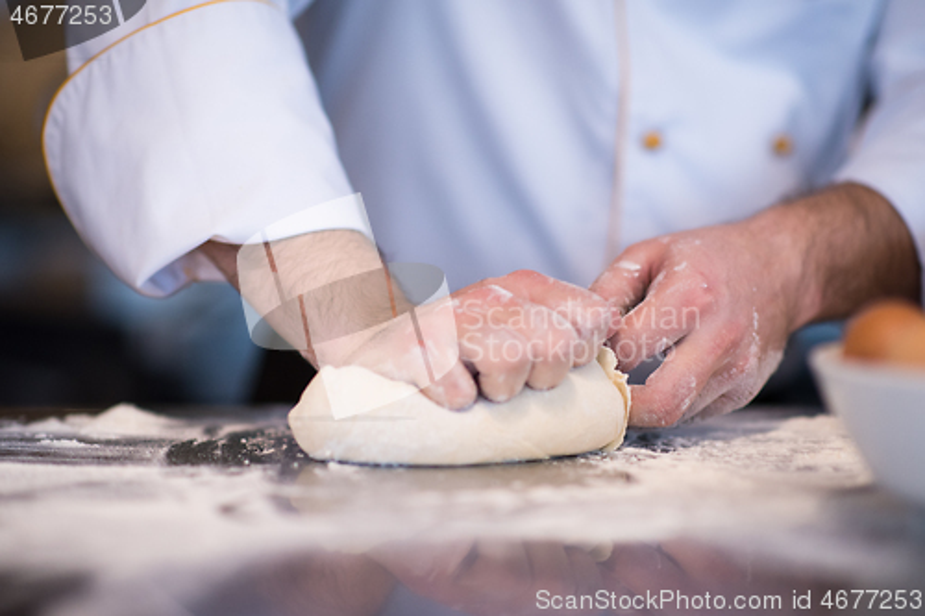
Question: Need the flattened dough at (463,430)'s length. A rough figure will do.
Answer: 18 centimeters end to end.

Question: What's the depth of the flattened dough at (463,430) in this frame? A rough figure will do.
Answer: About 46 centimeters.

